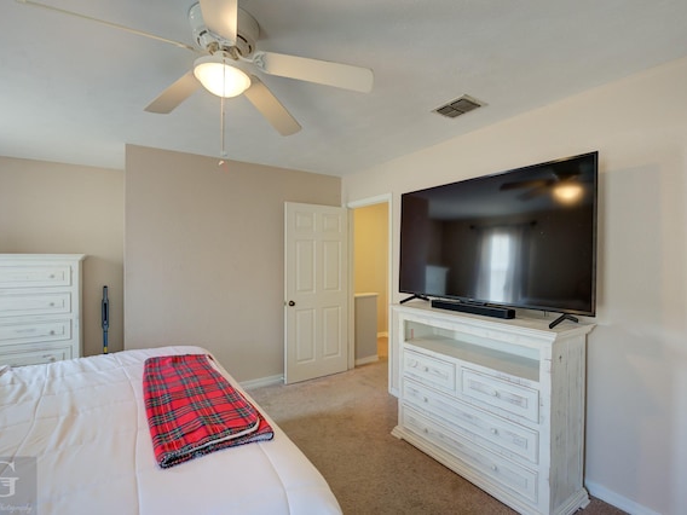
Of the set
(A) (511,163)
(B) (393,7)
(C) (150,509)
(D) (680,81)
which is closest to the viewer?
(C) (150,509)

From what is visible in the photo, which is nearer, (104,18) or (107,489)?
(107,489)

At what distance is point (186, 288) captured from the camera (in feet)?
11.2

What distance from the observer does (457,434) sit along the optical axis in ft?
7.21

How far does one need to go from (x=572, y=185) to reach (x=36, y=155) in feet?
16.0

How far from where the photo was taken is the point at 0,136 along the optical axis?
9.81ft

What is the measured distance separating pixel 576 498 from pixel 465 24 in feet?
8.55

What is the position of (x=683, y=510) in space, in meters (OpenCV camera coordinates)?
(1.75, 1.30, 1.63)

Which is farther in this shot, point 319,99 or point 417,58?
point 319,99

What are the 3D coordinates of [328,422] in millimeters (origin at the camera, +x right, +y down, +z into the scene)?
(-128, 1451, 2915)

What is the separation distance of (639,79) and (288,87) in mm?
2008

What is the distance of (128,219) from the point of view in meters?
3.14

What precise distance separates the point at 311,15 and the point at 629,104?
1.83 m

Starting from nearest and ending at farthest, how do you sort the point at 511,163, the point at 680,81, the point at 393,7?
1. the point at 393,7
2. the point at 680,81
3. the point at 511,163

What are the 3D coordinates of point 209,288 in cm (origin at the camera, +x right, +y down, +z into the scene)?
(-140, 32, 354)

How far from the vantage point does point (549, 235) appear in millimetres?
1911

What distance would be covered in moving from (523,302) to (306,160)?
8.39 ft

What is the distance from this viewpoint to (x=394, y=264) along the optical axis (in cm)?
352

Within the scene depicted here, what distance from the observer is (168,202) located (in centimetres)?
332

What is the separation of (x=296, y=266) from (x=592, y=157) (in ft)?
9.65

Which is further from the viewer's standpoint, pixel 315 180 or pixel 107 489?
pixel 315 180

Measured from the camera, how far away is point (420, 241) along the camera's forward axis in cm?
281

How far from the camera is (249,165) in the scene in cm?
374
